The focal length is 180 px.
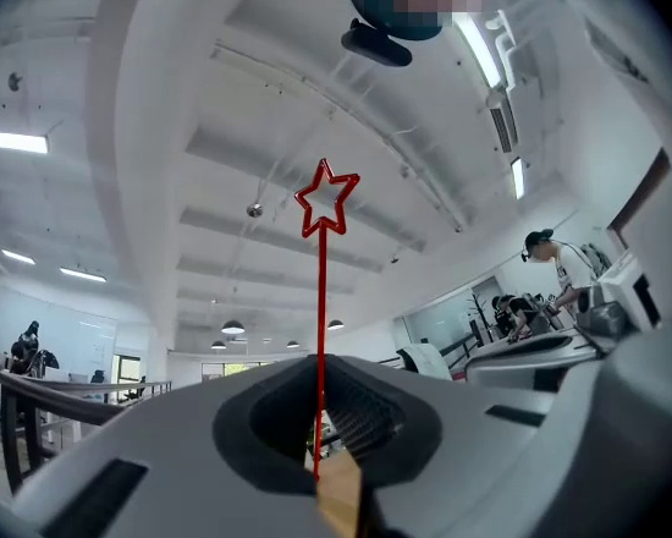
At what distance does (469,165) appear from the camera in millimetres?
2599

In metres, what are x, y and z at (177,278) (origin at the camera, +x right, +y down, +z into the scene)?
(-3.880, 0.251, 3.609)

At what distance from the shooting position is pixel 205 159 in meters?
1.709

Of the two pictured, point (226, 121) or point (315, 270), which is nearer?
point (226, 121)

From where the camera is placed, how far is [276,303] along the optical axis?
592.1cm

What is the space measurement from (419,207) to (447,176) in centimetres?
89.2

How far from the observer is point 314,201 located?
272.6 centimetres

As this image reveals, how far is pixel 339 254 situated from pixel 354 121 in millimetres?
3102

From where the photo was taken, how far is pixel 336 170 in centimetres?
253.1

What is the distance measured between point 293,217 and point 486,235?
4589 mm

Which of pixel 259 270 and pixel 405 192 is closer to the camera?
pixel 405 192

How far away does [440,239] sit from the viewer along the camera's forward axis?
477.4cm

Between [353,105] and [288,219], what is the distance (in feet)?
7.096

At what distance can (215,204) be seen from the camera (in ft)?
8.294

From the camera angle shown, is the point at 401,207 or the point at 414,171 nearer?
the point at 414,171

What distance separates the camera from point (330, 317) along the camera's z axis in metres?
6.954

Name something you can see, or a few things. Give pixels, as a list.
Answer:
- stick (321, 317)

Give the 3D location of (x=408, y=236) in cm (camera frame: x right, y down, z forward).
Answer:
(183.4, -80.4, 449.5)
